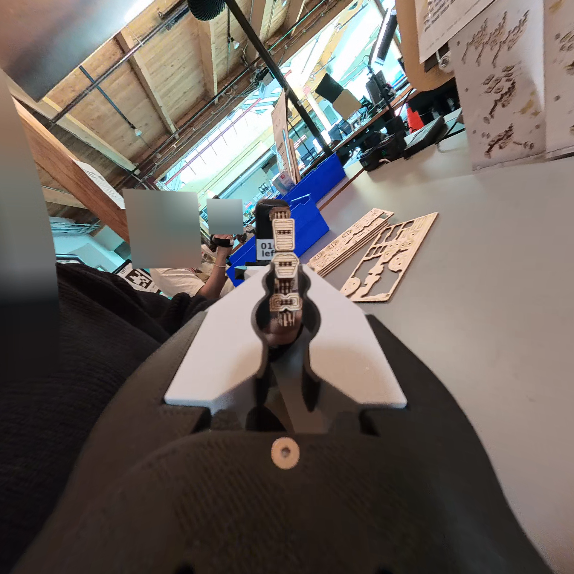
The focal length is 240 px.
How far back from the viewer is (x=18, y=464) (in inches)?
6.04

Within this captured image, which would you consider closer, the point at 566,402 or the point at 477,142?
the point at 566,402

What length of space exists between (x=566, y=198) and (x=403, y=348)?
0.261m

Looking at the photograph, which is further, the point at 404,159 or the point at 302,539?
the point at 404,159

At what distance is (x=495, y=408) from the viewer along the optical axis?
13.8cm

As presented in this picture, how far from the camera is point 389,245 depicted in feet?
1.150

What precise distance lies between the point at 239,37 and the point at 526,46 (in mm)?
6573

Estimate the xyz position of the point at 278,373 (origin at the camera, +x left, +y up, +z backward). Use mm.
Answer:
(11, -111, -309)

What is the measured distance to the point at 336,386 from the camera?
67mm

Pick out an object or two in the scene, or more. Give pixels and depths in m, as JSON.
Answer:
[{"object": "blue bin", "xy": [307, 217], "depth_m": 0.598}, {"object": "grey table", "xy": [465, 279], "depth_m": 0.219}]

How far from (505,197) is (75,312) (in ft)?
1.629

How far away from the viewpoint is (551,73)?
0.770 feet

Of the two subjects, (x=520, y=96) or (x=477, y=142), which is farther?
(x=477, y=142)

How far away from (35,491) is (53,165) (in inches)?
86.67

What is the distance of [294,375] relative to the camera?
0.284 metres

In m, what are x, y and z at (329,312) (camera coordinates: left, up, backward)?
(-0.017, -0.010, -0.095)

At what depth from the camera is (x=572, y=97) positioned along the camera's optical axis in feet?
0.744

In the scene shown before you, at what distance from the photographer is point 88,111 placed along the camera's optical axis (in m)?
3.514
